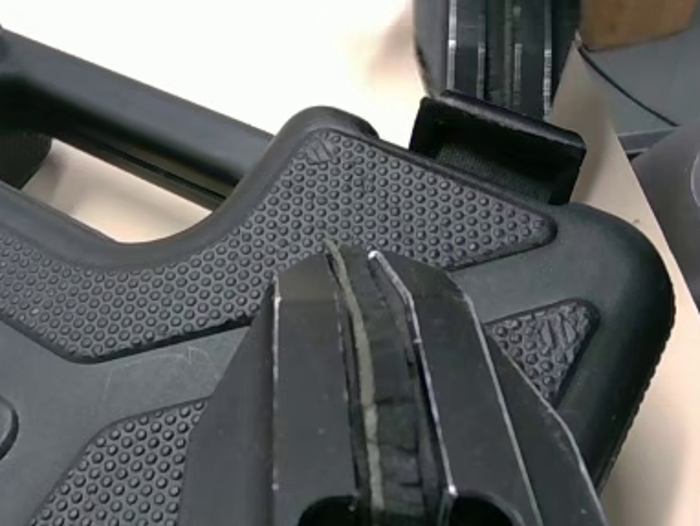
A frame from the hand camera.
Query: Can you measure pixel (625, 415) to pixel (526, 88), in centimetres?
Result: 6.6 cm
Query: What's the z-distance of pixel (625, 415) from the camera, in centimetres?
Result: 10.7 cm
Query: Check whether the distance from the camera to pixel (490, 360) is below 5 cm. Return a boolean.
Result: false
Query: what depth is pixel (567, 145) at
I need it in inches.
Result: 5.2 in
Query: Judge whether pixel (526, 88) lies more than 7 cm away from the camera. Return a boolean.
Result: true
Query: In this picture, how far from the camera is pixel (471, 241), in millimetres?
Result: 118 mm
